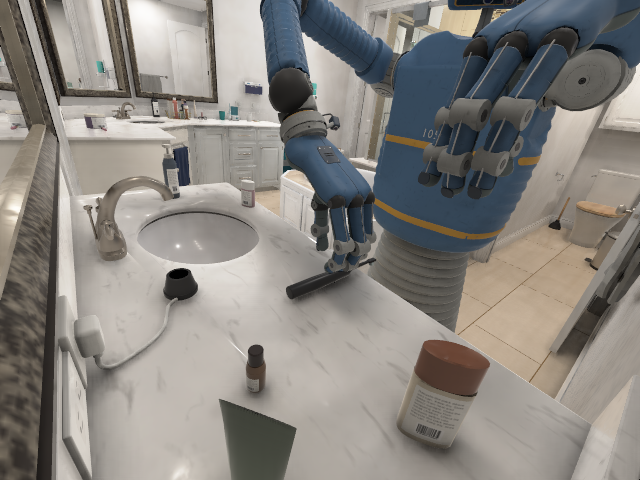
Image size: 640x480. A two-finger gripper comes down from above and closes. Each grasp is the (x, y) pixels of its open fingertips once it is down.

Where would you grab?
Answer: [[407, 361], [489, 388]]

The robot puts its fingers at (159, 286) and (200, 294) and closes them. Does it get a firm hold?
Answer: Yes

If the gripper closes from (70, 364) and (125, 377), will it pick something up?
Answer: No

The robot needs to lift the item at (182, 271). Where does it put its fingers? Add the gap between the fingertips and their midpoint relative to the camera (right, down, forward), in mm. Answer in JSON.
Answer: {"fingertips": [[162, 284], [196, 296]], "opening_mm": 80, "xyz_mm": [-264, 95, 536]}

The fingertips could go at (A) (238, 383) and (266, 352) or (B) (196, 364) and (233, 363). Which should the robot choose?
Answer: A

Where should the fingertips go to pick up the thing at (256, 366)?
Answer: [[237, 370], [273, 367]]

